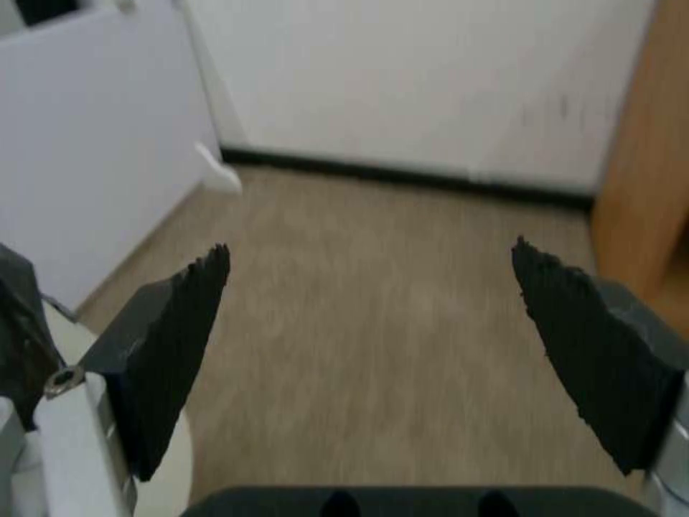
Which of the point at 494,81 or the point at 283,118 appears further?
the point at 283,118

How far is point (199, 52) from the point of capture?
1082mm

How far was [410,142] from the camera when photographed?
102.3 centimetres

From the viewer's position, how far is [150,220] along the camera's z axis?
0.972m

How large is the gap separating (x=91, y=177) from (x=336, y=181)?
64.2 cm

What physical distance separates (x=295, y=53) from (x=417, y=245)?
0.557 metres

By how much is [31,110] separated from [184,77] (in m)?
0.412

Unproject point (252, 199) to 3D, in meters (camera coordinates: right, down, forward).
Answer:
(-0.288, -0.136, 1.084)

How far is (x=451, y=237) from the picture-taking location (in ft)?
2.977

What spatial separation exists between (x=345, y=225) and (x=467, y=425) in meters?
0.510

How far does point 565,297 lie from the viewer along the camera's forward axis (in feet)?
0.324

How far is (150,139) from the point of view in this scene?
95.1 centimetres

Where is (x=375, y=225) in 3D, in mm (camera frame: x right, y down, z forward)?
(82, -67, 955)

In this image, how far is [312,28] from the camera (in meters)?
0.983

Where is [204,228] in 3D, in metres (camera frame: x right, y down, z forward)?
(-0.406, -0.065, 1.007)

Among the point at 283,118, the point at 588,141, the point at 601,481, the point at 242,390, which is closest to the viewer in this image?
the point at 601,481

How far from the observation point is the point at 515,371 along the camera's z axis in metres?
0.649

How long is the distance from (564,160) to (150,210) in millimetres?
1115

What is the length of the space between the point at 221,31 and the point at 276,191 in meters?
0.408

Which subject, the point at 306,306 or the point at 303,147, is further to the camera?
the point at 303,147

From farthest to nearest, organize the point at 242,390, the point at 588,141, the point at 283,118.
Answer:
the point at 283,118 > the point at 588,141 > the point at 242,390

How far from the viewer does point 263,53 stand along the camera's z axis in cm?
106.8
